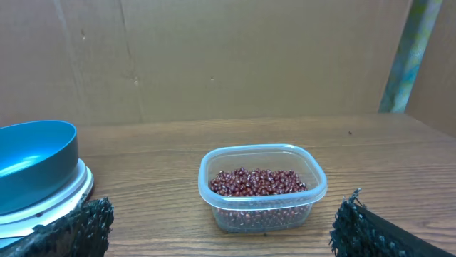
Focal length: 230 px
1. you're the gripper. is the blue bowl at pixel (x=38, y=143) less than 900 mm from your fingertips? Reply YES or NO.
YES
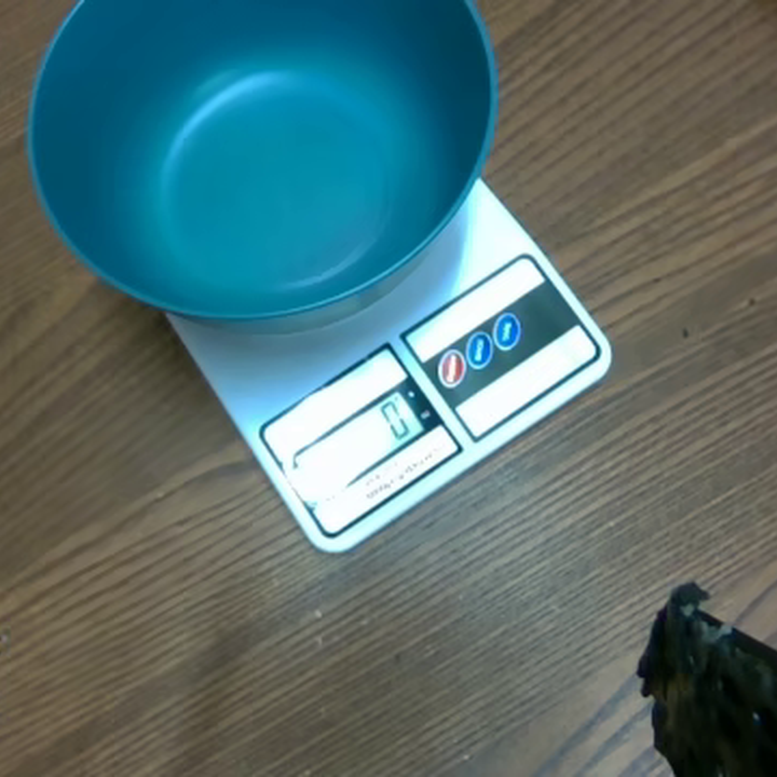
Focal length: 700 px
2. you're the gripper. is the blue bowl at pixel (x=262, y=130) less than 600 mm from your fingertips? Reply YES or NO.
YES
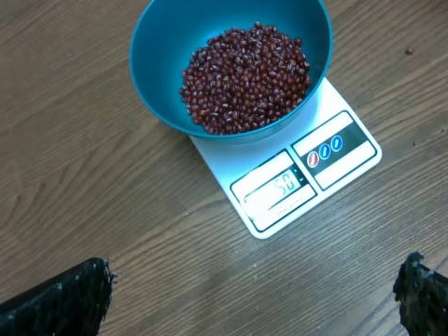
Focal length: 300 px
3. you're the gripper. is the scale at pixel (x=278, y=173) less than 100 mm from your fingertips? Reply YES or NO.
NO
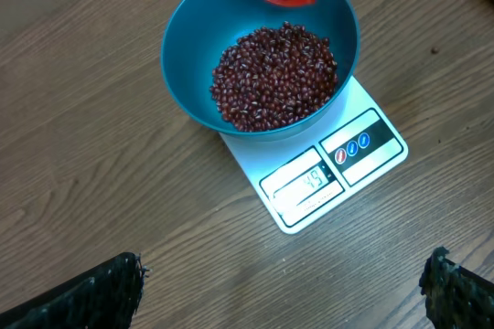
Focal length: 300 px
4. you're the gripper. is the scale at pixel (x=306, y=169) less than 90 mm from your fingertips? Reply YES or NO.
NO
